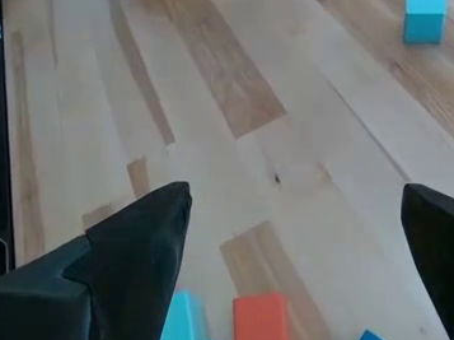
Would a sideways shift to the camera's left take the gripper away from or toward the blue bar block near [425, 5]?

away from

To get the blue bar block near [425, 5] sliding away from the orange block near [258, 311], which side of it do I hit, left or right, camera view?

left

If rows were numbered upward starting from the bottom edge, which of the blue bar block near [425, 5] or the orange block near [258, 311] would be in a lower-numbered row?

the orange block

